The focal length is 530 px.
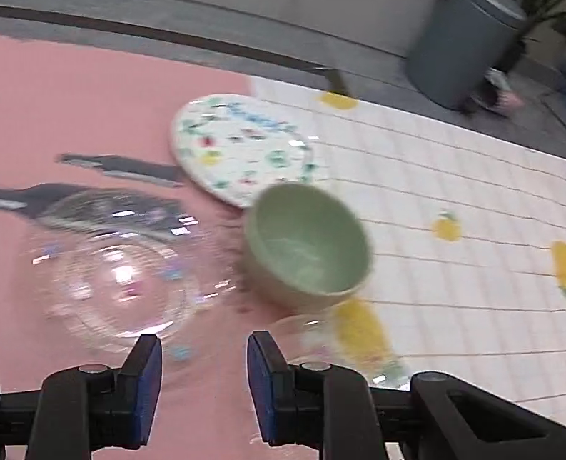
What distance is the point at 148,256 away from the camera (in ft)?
1.19

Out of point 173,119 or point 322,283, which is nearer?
point 322,283

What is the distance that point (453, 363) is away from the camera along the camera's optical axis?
42.1cm

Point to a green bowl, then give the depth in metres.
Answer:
(308, 246), 0.406 metres

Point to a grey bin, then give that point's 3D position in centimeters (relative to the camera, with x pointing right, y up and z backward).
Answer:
(465, 49), at (56.0, 52.9, -146.7)

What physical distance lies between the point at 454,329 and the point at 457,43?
1.27 metres

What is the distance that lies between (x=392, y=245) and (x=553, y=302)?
22.2cm

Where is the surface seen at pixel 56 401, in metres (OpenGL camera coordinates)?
(-0.039, -0.030, -0.084)

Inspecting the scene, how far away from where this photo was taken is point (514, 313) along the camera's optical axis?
49.4 cm

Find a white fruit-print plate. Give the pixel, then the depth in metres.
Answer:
(244, 149), 0.466 metres

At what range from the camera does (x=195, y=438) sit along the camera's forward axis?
29.8 centimetres

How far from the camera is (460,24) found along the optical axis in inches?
56.58

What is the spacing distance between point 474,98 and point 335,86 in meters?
0.59

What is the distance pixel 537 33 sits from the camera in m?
2.04

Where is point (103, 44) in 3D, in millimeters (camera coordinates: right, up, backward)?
(-413, 436, -1142)

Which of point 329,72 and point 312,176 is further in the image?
point 329,72

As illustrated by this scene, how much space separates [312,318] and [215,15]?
1.25 metres

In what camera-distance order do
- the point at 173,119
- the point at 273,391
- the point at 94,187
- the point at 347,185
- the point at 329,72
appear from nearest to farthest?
1. the point at 273,391
2. the point at 94,187
3. the point at 173,119
4. the point at 347,185
5. the point at 329,72

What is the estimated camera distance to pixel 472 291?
48.6 cm

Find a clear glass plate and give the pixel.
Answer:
[123, 274]

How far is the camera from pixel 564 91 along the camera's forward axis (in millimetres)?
2255
